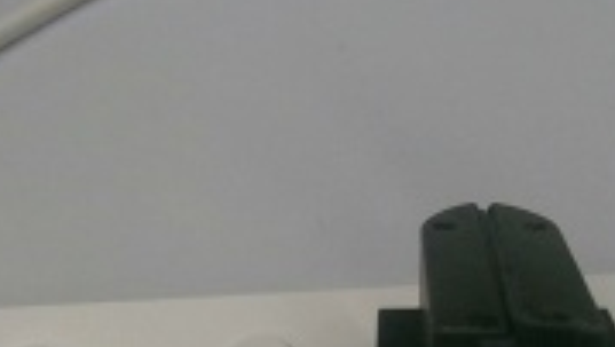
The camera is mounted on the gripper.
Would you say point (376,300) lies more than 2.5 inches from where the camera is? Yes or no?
yes
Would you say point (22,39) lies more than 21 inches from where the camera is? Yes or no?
no
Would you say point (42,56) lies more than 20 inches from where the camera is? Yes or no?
no
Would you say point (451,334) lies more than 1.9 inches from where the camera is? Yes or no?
yes
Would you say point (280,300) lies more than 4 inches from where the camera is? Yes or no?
yes
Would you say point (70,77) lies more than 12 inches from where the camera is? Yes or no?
no
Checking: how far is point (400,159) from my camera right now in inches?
7.7
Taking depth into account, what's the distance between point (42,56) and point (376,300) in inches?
5.7
